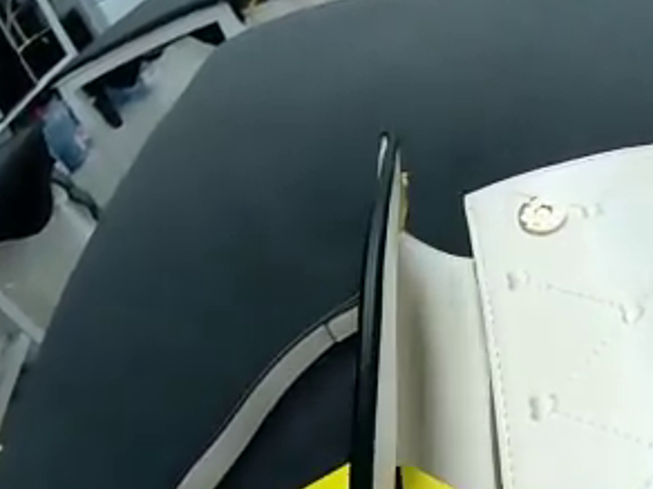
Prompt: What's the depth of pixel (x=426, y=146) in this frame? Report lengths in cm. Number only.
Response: 29.6

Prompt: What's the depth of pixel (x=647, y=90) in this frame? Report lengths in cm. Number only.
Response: 27.0

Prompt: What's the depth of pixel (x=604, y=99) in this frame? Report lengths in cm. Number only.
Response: 27.5

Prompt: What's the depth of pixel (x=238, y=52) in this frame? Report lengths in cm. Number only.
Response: 59.5

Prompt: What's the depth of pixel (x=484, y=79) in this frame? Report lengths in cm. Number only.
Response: 33.6

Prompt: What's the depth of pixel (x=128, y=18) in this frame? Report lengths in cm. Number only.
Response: 158.6

